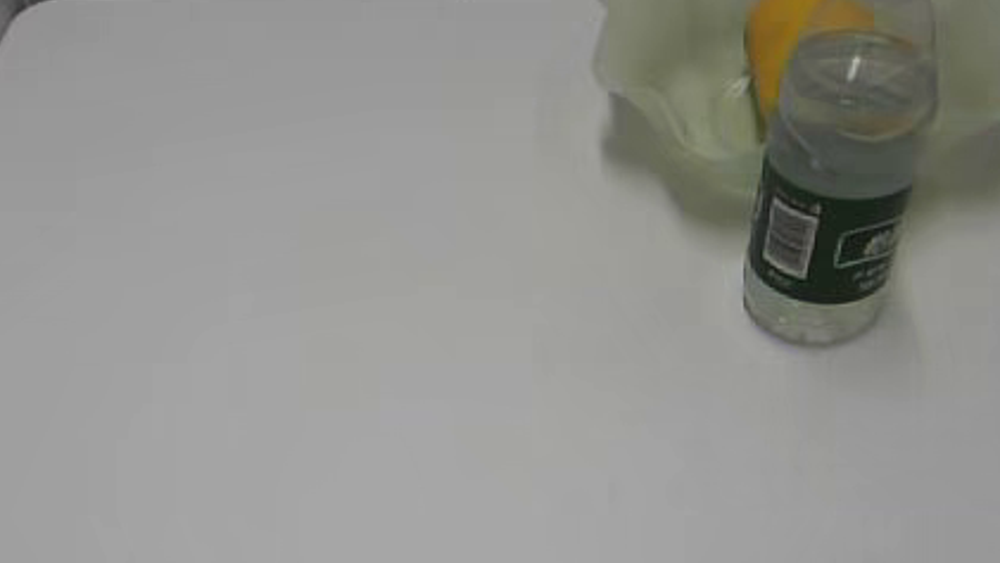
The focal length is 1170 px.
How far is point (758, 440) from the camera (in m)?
0.45
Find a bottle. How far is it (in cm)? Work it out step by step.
Location: (856, 108)
Edge pixels: (780, 101), (925, 140)
Size in the image = √((925 − 780)² + (140 − 101)²) = 150 px
Actual size ≈ 5.3 cm
Depth = focal length × actual size ÷ size in the image = 1170 × 5.3 ÷ 150 = 41.3 cm
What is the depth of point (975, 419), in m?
0.46
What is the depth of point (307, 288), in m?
0.51
